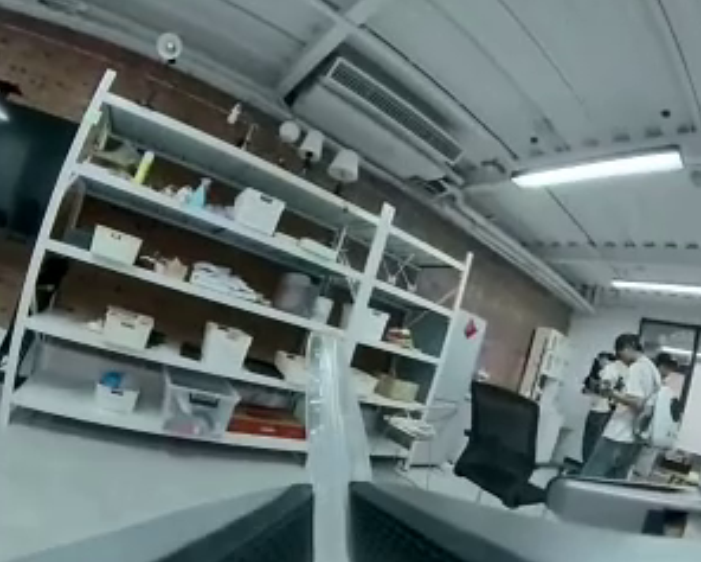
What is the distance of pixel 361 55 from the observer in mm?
2429

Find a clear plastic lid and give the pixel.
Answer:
[323,404]

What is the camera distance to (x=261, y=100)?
2.666m

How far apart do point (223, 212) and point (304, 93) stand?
48.09 inches

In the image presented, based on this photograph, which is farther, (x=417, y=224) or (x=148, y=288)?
(x=417, y=224)

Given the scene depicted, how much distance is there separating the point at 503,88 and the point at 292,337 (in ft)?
8.372

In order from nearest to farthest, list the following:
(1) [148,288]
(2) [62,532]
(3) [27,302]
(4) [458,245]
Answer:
(2) [62,532] → (3) [27,302] → (1) [148,288] → (4) [458,245]

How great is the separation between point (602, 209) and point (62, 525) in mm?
4804

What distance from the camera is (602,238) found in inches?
154.36

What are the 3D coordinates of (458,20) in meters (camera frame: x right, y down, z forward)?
(0.676, -1.593, 1.904)

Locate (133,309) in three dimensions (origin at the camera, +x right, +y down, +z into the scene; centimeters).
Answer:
(-154.6, 19.0, 227.6)

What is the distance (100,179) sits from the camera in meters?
1.662

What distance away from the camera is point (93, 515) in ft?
3.676

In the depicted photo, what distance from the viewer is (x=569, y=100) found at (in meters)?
2.223

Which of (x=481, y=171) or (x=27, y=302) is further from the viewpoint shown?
(x=481, y=171)

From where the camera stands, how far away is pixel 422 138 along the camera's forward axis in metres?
2.789

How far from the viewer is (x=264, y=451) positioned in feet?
8.104

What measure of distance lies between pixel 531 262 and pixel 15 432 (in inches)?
201.01
